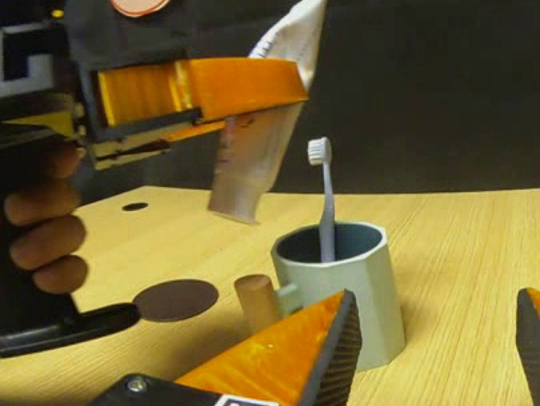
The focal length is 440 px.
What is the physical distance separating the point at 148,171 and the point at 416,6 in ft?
2.321

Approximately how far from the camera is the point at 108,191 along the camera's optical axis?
95.8 centimetres

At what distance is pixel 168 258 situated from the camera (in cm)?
56.0

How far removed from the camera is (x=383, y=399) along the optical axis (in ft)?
0.815

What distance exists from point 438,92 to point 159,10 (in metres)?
0.529

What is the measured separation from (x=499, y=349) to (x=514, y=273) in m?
0.123

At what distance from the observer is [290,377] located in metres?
0.109

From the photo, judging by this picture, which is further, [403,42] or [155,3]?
[155,3]

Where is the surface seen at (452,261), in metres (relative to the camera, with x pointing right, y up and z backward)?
(0.181, -0.073, -0.412)

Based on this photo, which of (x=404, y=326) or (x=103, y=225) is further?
(x=103, y=225)

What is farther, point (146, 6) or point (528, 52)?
point (146, 6)

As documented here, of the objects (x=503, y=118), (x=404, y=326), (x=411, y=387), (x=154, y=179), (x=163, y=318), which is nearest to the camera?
(x=411, y=387)

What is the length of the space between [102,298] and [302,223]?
31.1 centimetres

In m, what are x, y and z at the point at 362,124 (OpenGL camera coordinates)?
(0.138, 0.134, -0.628)

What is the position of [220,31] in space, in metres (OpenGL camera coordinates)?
(-0.097, 0.307, -0.660)

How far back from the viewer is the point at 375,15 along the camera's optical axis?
514 mm

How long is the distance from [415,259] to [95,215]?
0.643 m

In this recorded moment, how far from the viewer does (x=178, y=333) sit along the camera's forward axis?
38.3 centimetres

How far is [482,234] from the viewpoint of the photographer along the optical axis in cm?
45.2

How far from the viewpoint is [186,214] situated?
0.754 metres

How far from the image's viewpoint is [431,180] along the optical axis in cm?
62.7

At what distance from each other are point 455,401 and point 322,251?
14.4cm

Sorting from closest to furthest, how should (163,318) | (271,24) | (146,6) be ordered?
(163,318), (271,24), (146,6)
